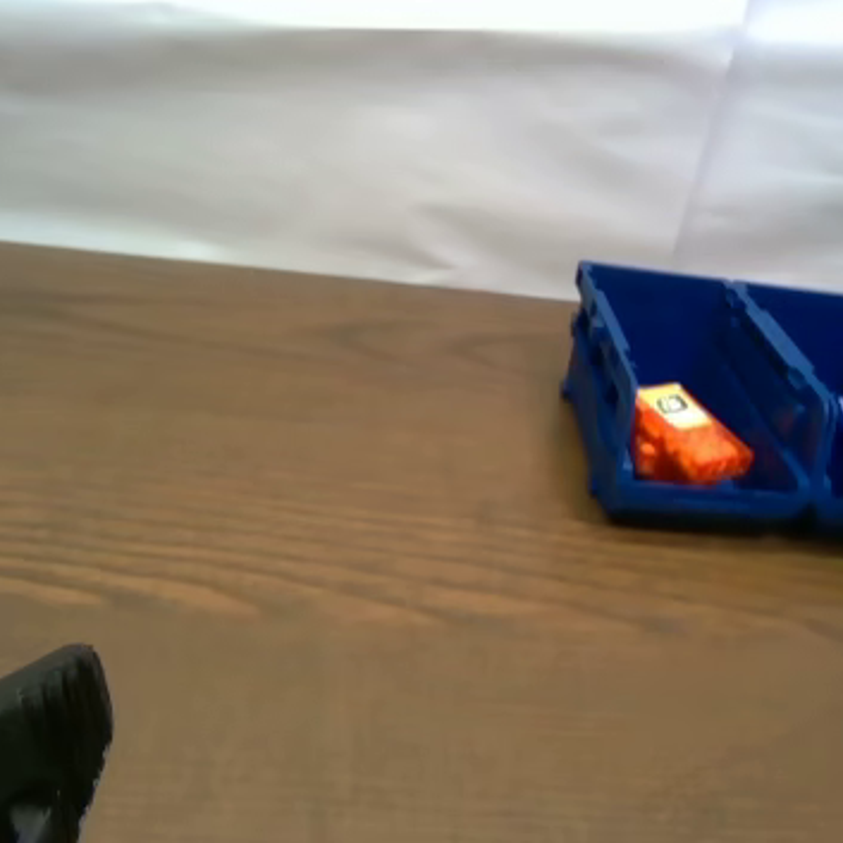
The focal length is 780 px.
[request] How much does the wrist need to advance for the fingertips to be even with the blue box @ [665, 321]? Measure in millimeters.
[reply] 400
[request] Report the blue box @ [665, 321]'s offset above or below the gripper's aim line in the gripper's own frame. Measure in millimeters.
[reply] 92 down
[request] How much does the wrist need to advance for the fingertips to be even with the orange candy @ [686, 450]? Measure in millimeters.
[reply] 273
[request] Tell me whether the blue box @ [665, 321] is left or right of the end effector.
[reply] right
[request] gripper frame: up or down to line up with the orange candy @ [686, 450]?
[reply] down
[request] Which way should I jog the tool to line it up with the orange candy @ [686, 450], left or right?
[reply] right
